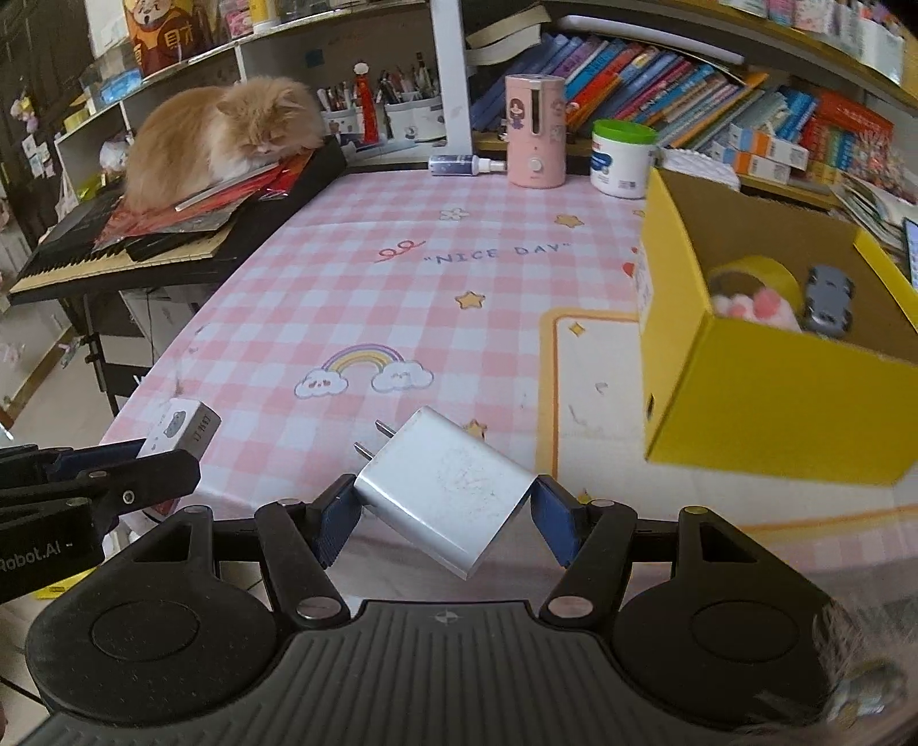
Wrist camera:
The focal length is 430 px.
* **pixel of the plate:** can't see any plate
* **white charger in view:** YES
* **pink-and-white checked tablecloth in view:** YES
